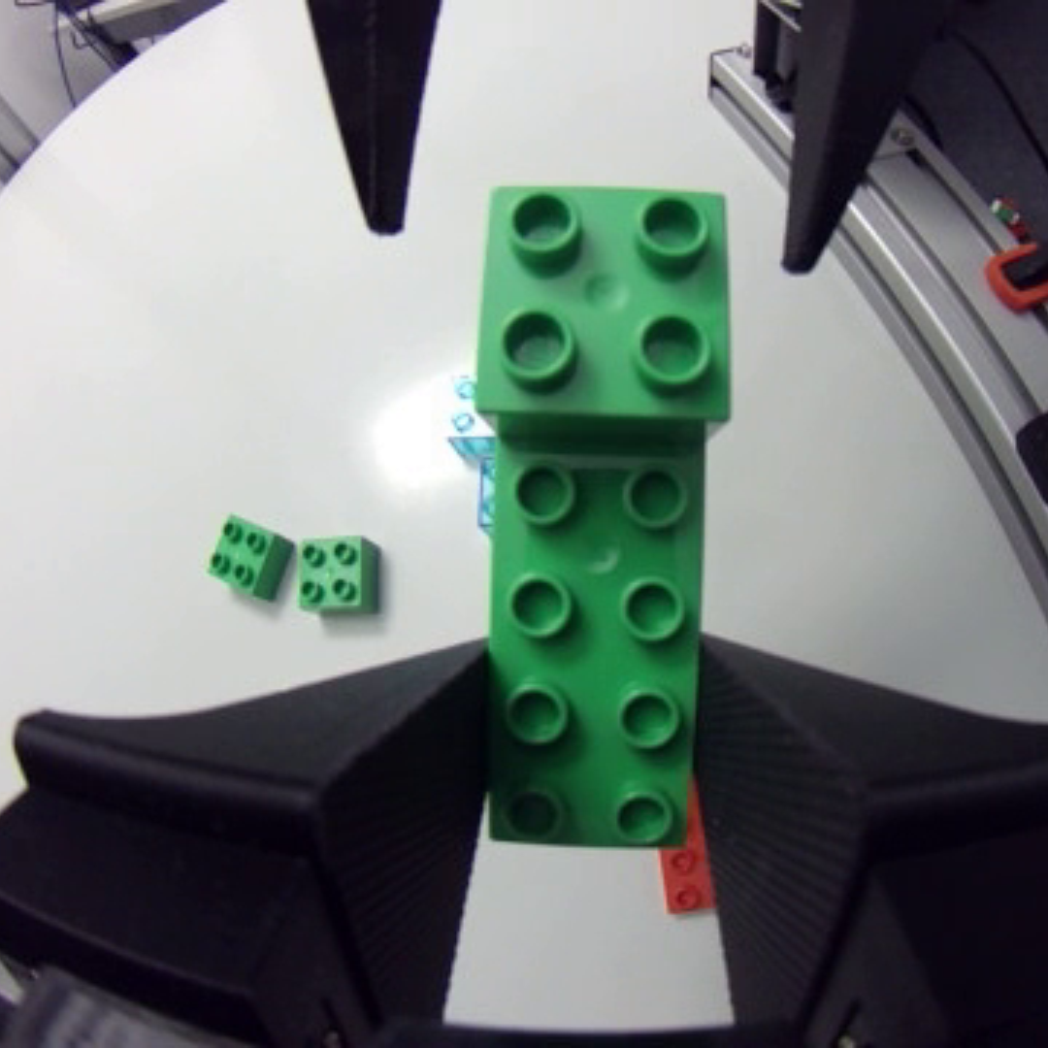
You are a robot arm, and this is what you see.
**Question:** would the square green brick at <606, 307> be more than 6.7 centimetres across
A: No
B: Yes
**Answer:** A

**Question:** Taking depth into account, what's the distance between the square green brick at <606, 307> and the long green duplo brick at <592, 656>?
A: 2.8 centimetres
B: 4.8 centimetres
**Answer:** B

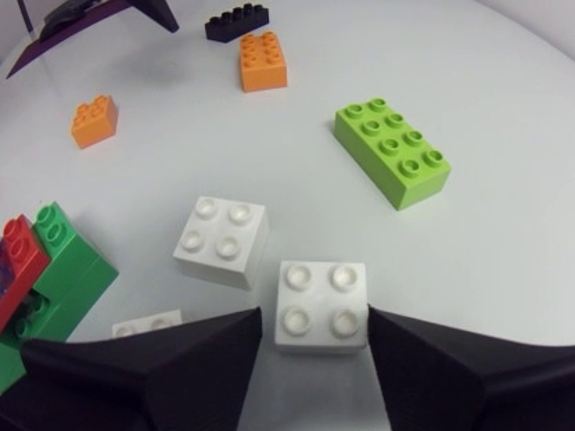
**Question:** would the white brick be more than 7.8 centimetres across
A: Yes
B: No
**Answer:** B

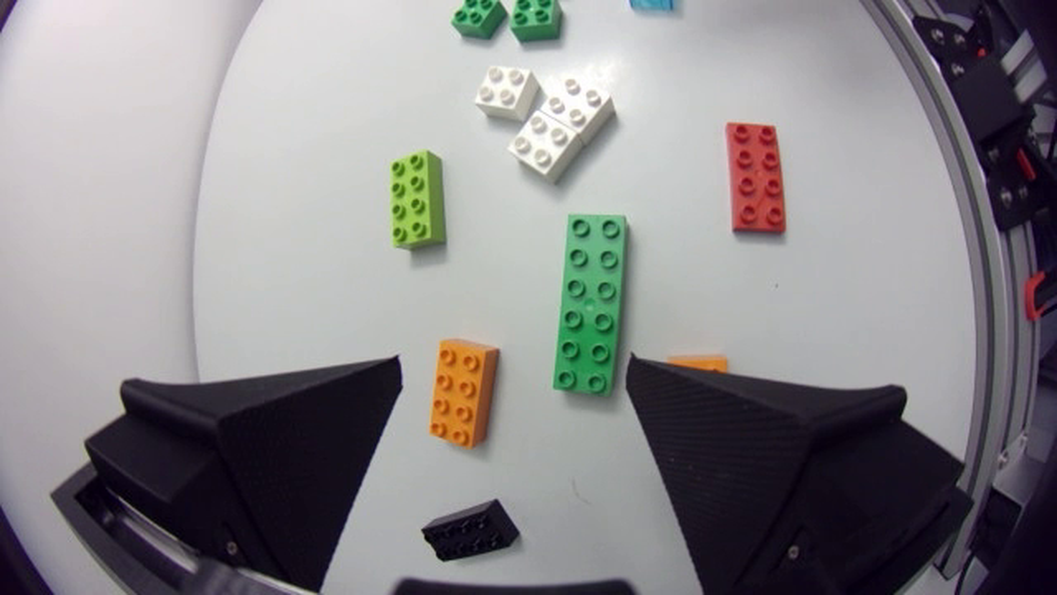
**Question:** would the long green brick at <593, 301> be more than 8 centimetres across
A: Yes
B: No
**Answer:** B

